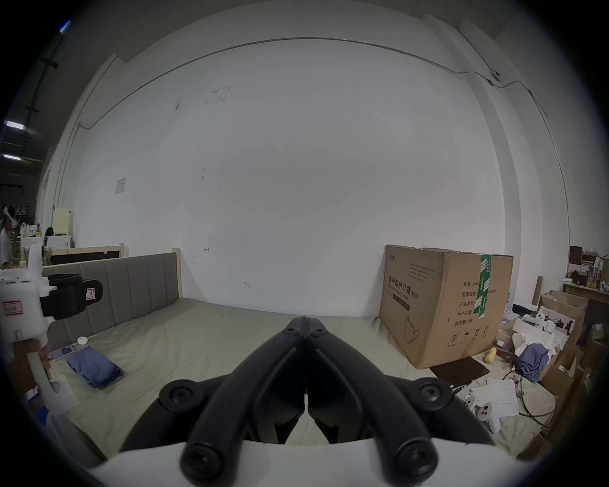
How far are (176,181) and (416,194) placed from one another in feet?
6.119

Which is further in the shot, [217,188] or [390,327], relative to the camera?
[217,188]

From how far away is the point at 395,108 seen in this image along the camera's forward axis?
106.1 centimetres

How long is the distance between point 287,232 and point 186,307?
0.883 m

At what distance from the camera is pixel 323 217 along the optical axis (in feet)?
3.751

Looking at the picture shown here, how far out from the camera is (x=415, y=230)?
3.601ft

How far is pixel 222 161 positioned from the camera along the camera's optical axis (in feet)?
3.852

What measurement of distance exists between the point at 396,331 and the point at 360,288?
0.389m

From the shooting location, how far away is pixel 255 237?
117.5 cm

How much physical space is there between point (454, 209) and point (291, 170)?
1.255 metres

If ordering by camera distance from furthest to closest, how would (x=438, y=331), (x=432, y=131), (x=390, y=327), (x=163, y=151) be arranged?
(x=163, y=151)
(x=432, y=131)
(x=390, y=327)
(x=438, y=331)

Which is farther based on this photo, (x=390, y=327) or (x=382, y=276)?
(x=382, y=276)

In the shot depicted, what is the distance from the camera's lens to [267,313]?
1124 mm

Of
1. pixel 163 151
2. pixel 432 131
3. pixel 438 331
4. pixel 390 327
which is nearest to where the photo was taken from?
pixel 438 331

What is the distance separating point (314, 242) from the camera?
115.2 centimetres

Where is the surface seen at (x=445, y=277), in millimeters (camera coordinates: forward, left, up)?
(516, -509, -122)

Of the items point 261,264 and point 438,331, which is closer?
point 438,331

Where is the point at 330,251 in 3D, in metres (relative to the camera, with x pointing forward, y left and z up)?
(1.147, -0.172, -0.051)

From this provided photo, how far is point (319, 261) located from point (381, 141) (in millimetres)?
966

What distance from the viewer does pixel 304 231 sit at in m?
1.154

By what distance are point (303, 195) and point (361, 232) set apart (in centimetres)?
44.7

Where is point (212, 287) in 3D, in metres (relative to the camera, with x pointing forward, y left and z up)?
(1.204, 0.680, -0.323)

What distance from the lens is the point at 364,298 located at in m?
1.141
